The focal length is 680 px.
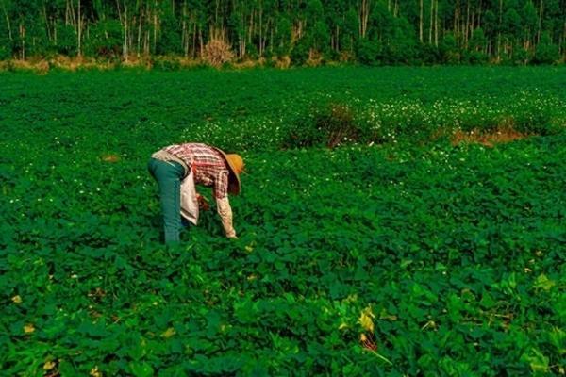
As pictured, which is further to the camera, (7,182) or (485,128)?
(485,128)

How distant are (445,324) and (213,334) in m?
1.73

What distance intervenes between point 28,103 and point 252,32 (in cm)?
4793

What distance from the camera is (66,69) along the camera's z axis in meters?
48.4

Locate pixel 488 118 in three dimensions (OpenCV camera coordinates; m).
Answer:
(5.69, -1.95, 18.72)

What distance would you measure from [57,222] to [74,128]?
1416 centimetres

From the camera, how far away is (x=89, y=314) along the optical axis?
6.02 m

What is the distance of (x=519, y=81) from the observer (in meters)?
35.2

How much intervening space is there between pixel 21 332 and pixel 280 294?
2398 mm

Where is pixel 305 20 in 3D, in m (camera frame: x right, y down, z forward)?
(2.43, -18.46, 74.00)

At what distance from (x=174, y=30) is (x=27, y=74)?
24949mm

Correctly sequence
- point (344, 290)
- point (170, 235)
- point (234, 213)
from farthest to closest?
point (234, 213) → point (170, 235) → point (344, 290)

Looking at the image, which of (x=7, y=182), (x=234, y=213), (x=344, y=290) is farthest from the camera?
(x=7, y=182)

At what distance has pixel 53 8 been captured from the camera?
68.7 meters

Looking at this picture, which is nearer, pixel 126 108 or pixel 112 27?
pixel 126 108

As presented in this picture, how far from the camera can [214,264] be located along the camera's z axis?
6898 millimetres

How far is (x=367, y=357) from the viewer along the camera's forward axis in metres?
4.41

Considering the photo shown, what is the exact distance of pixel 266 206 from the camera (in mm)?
9336

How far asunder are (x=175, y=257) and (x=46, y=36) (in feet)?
207

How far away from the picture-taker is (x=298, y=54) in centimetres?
6294

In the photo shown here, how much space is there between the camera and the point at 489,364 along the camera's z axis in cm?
431

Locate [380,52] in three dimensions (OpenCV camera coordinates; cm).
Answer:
(914, -1276, 6319)

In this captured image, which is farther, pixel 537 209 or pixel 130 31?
pixel 130 31
